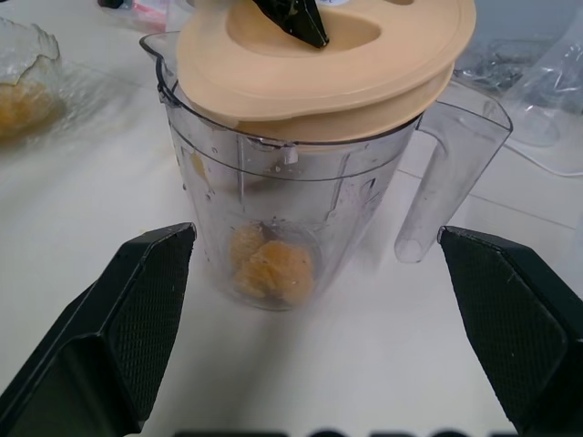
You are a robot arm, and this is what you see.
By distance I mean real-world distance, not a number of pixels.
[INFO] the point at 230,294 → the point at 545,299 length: 24 centimetres
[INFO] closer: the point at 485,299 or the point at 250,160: The point at 485,299
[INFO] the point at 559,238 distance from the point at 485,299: 37 centimetres
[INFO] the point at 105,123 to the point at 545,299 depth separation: 34 centimetres
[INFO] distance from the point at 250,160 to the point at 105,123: 34 centimetres
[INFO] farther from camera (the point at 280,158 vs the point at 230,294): The point at 230,294
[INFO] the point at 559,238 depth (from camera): 36 centimetres
